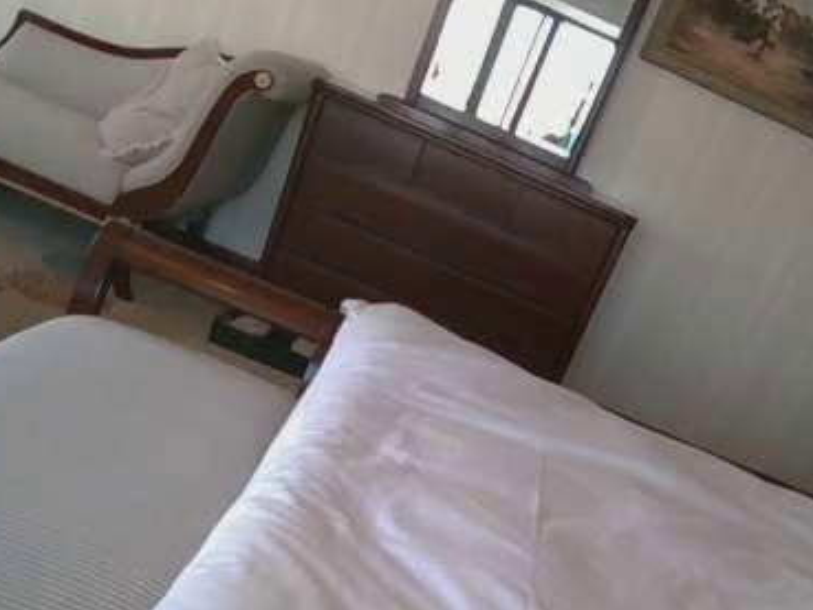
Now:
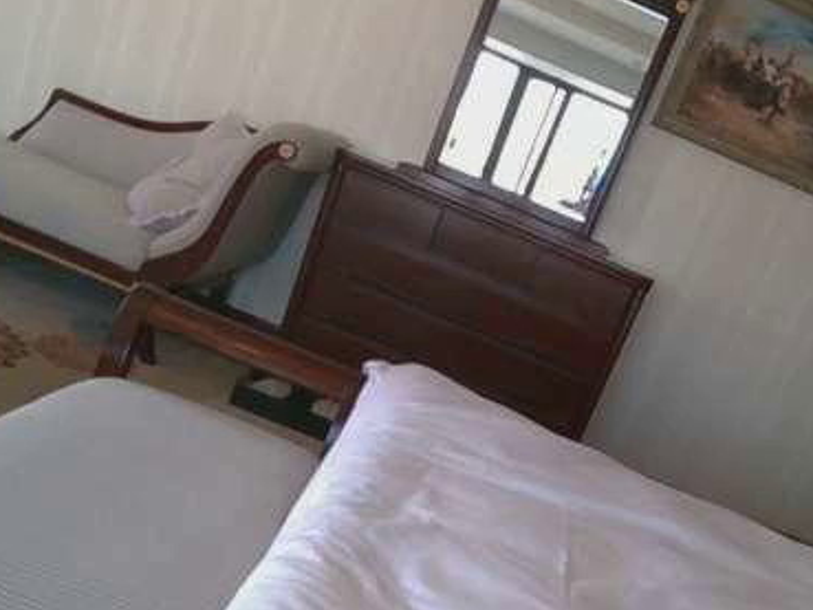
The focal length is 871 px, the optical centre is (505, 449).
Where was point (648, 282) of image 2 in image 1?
[632, 221]
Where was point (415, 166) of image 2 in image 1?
[396, 97]
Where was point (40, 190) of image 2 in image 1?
[8, 118]
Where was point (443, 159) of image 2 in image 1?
[426, 91]
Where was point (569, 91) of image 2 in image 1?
[557, 20]
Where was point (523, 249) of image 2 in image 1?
[505, 186]
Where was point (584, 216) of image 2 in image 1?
[569, 152]
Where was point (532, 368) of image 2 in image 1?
[513, 308]
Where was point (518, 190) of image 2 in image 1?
[503, 124]
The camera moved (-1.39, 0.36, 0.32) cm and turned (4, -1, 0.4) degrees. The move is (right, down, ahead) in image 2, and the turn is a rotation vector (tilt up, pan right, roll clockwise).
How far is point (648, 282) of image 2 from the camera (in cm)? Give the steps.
Same point in image 1: (632, 221)
Lens distortion: small
With the camera's turn undone = (632, 221) rotated by (-4, 1, -0.4) degrees = (644, 283)
Disparity in x = 644 - 648 = -4 px, too small to triangulate
Estimated depth ≈ 300.6 cm
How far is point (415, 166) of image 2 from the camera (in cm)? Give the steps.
Same point in image 1: (396, 97)
Lens distortion: small
With the camera's turn undone = (396, 97) rotated by (-4, 1, -0.4) degrees = (412, 167)
Disparity in x = 412 - 415 = -3 px, too small to triangulate
Estimated depth ≈ 330.3 cm
